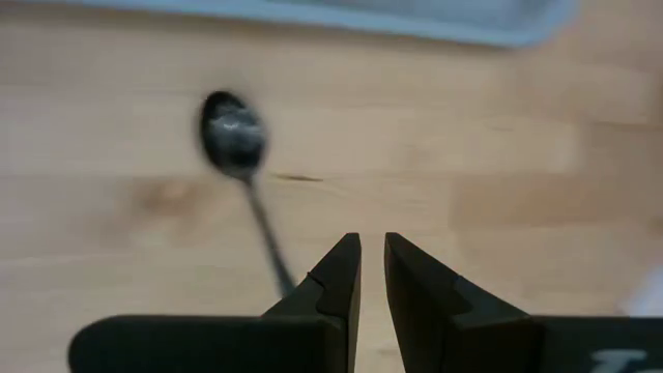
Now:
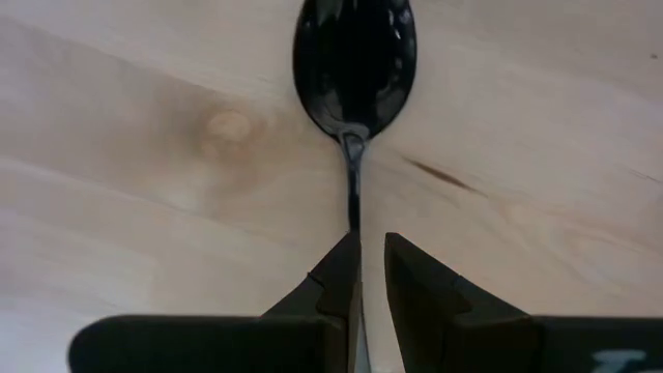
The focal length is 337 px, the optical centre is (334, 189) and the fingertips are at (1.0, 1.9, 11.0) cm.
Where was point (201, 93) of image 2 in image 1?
[144, 179]
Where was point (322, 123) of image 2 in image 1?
[230, 172]
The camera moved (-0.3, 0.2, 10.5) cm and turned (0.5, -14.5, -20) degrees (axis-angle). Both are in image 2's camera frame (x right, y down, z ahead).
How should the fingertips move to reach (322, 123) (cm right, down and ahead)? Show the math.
In image 1: (230, 172)
Lens distortion: small
Corrected for the turn = (230, 172) rotated by (-0.5, 14.5, 20) degrees = (328, 157)
Shift in y = 157 - 123 = 34 px
Pixels from centre = 157 - 189 = -32 px
Depth = (focal length × move down - pixels from centre × move ahead) / shift = (337 × 0.2 - (-32) × 10.5) / 34 = (67.4 - (-336)) / 34 = 403.4 / 34 = 11.9 cm
Right of the camera = (x - centre x) × depth / focal length = (322 - 334) × 11.9 / 337 = -0.4 cm
Down from the camera = (y - centre y) × depth / focal length = (123 - 189) × 11.9 / 337 = -2.3 cm
From the fingertips = (right, down, depth) - fingertips = (-0.4, -2.3, 11.9) - (1.0, 1.9, 11.0) = (-1.4, -4.2, 0.9) cm
Is that point where the fingertips would close? no
